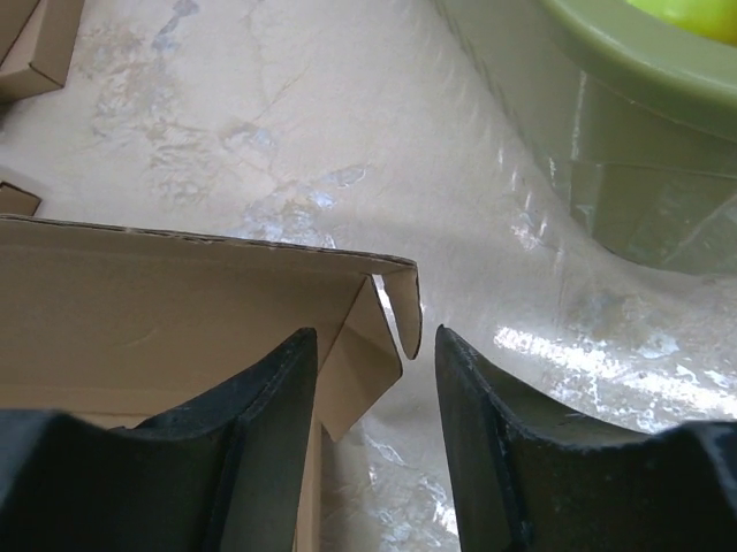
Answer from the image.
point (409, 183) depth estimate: 27.5 cm
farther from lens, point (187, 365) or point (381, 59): point (381, 59)
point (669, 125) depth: 9.5 cm
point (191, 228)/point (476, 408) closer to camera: point (476, 408)
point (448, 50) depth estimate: 28.9 cm
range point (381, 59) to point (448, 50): 4.6 cm
